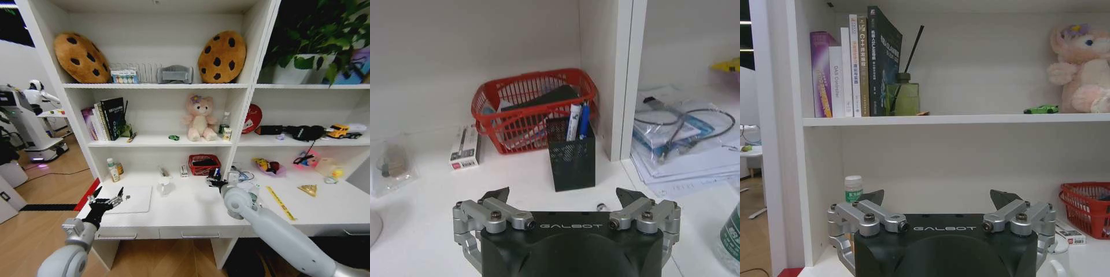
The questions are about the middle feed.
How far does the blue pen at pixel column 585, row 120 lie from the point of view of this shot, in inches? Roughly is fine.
14 in
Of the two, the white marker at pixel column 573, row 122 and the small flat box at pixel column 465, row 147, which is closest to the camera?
the white marker
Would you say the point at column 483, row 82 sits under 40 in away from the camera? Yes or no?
yes
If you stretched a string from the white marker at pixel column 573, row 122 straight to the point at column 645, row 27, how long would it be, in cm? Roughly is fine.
34 cm
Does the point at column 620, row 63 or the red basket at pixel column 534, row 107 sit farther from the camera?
the red basket at pixel column 534, row 107
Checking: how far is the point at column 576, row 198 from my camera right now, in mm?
383 mm
